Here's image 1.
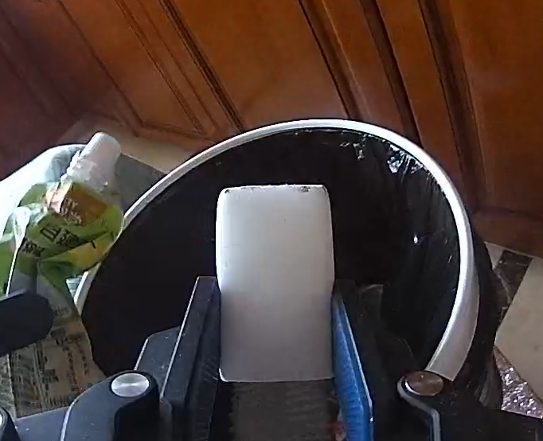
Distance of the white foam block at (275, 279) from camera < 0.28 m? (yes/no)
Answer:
Yes.
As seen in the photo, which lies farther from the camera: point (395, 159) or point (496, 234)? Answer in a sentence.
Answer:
Comparing point (395, 159) with point (496, 234), the object at greater depth is point (496, 234).
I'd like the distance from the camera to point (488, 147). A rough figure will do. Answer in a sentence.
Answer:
From where the picture was taken, point (488, 147) is about 0.53 m away.
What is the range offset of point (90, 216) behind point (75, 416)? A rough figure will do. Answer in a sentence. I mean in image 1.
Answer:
Along the optical axis, point (90, 216) is offset behind point (75, 416) by 0.12 m.
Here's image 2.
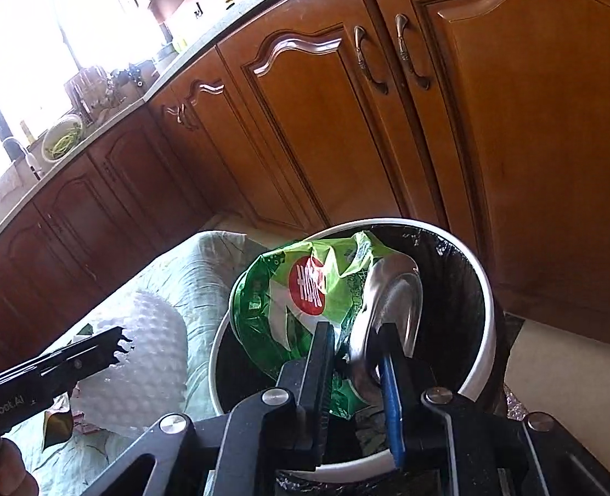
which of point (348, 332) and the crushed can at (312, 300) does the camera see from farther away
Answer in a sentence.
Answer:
Between point (348, 332) and the crushed can at (312, 300), the one lying at greater depth is the crushed can at (312, 300).
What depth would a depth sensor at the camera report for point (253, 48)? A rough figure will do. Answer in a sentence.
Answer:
The depth of point (253, 48) is 0.59 m.
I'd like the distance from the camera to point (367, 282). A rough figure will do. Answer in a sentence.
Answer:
The range from the camera to point (367, 282) is 0.12 m.
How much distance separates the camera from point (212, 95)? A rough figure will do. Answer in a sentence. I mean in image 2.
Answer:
The distance between the camera and point (212, 95) comes out to 0.85 m.
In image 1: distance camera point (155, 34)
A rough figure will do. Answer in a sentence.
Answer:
The z-distance from the camera to point (155, 34) is 0.81 m.
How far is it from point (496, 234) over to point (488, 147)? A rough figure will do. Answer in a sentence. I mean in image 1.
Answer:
The straight-line distance between point (496, 234) and point (488, 147) is 0.17 m.
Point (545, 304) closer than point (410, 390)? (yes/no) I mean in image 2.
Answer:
No.
